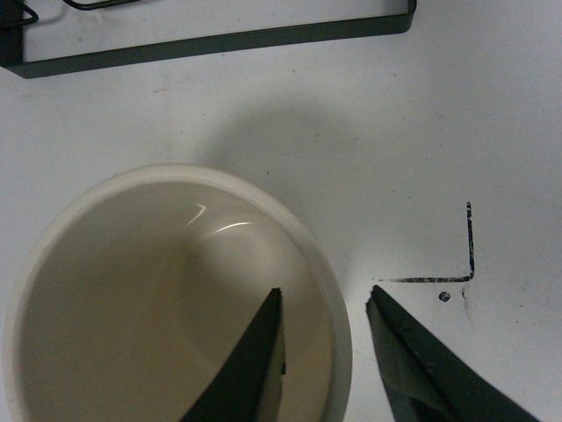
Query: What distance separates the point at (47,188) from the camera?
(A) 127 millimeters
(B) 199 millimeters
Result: B
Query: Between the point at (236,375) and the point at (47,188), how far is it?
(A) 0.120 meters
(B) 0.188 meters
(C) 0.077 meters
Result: B
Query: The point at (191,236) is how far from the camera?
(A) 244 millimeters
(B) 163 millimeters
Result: B
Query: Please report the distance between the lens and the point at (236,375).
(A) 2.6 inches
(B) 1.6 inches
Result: A
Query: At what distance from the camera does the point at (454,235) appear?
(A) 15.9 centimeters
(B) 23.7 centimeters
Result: A
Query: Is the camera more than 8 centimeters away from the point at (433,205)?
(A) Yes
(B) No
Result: A
